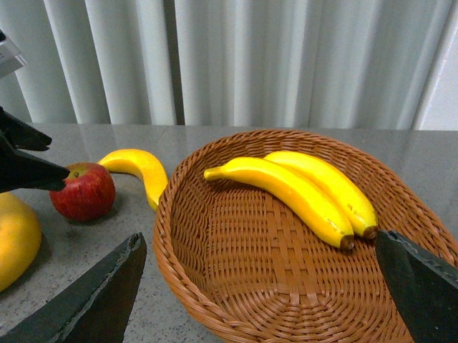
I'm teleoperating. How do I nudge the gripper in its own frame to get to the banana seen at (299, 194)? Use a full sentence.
You'd move 72 mm to the right, 114 mm down and 197 mm forward.
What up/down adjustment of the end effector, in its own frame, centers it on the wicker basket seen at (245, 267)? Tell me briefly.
146 mm down in the wrist view.
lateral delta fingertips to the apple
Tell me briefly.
Best guess: 173 mm to the left.
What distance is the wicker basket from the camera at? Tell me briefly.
276 mm, roughly.
